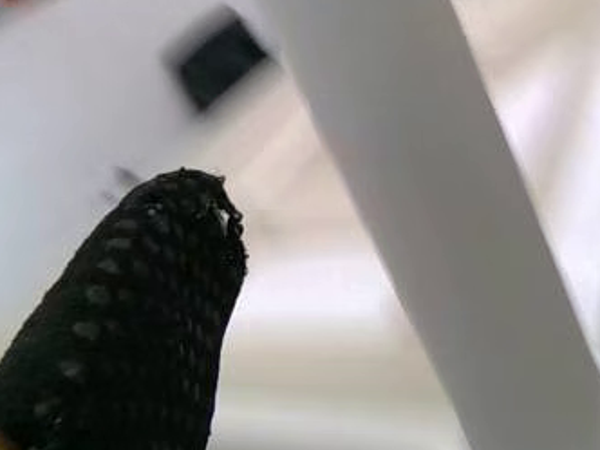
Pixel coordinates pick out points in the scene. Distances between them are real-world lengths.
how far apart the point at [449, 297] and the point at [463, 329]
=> 8 mm
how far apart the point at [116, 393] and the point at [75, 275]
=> 14 mm
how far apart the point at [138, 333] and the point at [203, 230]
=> 21 mm
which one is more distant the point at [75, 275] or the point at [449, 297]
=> the point at [449, 297]
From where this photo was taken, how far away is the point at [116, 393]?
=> 69 mm
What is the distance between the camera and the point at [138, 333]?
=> 74 mm
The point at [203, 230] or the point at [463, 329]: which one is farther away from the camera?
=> the point at [463, 329]
